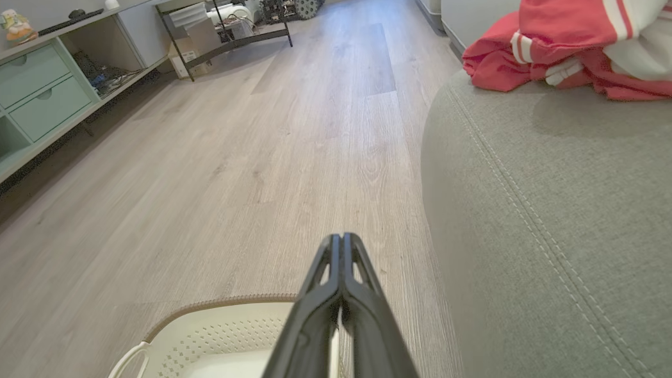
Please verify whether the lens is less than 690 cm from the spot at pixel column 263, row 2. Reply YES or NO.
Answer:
YES.
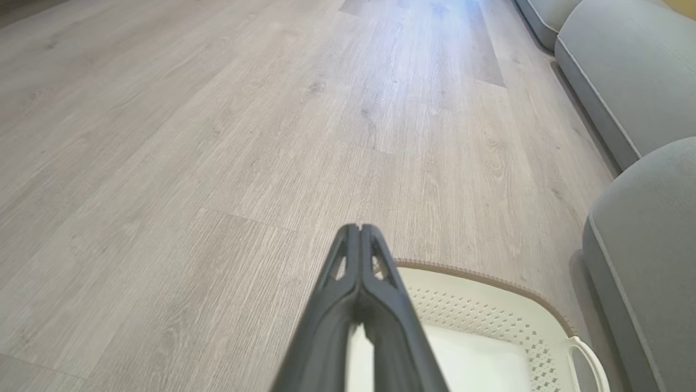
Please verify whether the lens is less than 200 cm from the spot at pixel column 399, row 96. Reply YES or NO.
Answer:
YES.
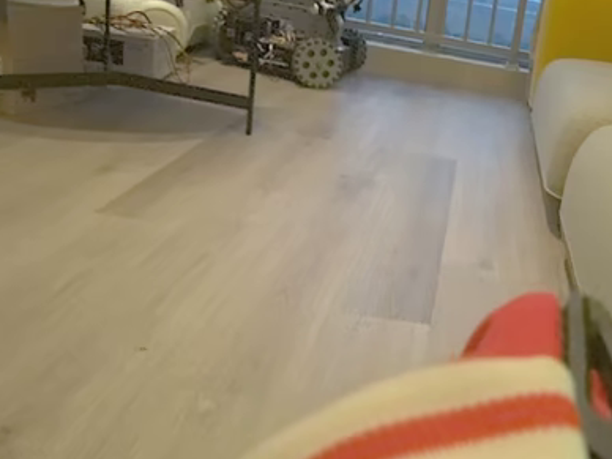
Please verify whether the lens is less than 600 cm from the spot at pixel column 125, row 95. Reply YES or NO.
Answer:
YES.
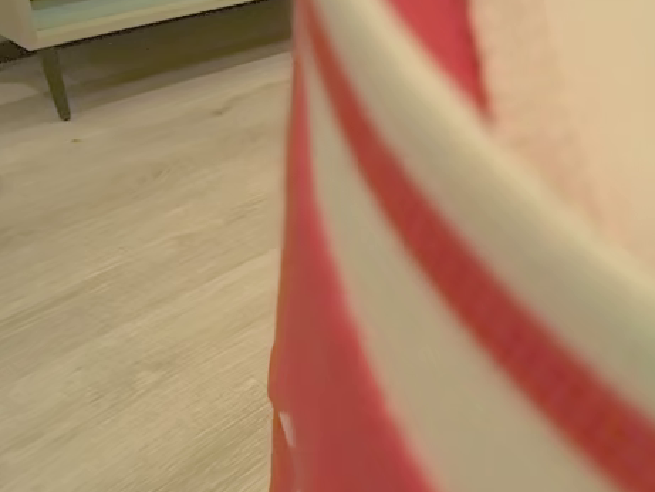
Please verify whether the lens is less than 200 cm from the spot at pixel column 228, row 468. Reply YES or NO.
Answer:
YES.
